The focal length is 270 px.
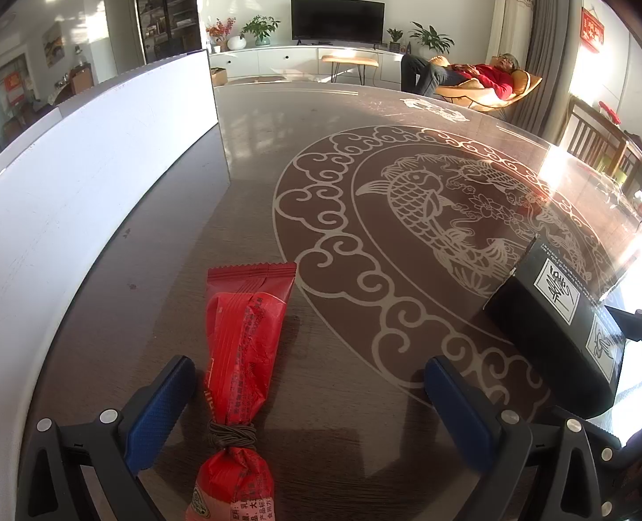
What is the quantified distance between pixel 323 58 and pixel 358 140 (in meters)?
2.44

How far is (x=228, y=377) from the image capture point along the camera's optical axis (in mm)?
67

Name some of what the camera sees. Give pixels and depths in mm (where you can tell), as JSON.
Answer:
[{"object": "chair", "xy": [523, 84]}, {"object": "long white box wall", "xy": [73, 195]}, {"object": "red snack packet", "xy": [240, 367], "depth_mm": 68}]

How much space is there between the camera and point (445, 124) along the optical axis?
278 mm

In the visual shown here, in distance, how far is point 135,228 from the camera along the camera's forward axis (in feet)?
0.49

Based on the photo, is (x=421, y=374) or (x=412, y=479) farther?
(x=421, y=374)

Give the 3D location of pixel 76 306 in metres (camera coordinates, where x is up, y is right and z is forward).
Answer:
(-0.023, -0.141, 0.108)

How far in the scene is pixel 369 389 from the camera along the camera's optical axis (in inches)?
3.54

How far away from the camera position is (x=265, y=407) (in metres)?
0.08

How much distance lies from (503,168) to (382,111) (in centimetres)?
15.3

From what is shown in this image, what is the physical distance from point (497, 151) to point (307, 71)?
2.65m

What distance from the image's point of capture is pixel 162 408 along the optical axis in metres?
0.07

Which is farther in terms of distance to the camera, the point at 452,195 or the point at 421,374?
the point at 452,195

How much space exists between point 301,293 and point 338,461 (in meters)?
0.07

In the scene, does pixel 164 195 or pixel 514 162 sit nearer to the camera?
pixel 164 195

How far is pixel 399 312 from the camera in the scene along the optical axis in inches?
4.38

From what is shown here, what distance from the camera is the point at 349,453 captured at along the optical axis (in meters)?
0.07

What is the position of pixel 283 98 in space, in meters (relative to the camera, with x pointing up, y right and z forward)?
(0.217, -0.047, 0.315)
